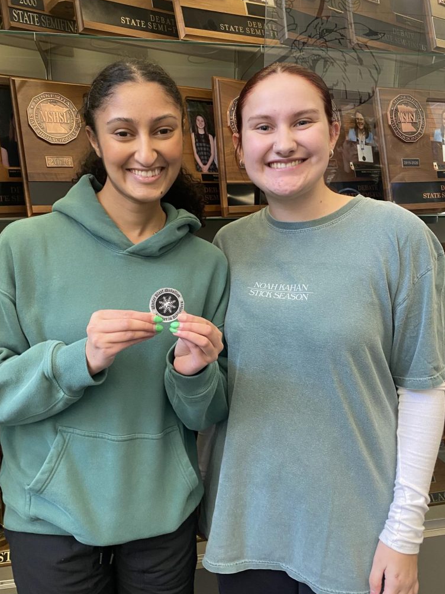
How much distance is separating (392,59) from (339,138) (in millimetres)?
353

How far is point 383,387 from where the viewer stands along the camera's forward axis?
1.05 m

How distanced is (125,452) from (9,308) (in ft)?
1.32

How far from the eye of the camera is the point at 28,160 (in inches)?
55.9

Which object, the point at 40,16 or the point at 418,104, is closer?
the point at 40,16

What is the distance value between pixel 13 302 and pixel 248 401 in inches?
22.1

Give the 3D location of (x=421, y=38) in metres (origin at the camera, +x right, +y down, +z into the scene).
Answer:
(0.70, -0.91, 1.70)

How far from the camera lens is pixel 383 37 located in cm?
166

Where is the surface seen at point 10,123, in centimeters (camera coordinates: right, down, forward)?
(-65, -53, 144)

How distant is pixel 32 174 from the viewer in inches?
56.0

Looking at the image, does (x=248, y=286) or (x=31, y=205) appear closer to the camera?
(x=248, y=286)

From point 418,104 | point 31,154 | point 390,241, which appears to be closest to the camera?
point 390,241

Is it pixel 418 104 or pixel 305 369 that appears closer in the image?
pixel 305 369

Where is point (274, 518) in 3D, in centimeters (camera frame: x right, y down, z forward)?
(12, 50, 107)

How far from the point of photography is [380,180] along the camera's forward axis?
66.7 inches

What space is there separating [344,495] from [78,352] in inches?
25.2

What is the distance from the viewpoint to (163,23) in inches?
60.8

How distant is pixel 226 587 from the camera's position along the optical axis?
112 centimetres

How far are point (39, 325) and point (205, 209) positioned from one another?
78 centimetres

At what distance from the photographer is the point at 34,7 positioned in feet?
4.71

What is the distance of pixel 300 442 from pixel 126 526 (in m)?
0.42

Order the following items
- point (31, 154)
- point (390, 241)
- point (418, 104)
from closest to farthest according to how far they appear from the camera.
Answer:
point (390, 241) → point (31, 154) → point (418, 104)

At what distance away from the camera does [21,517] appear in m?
1.05
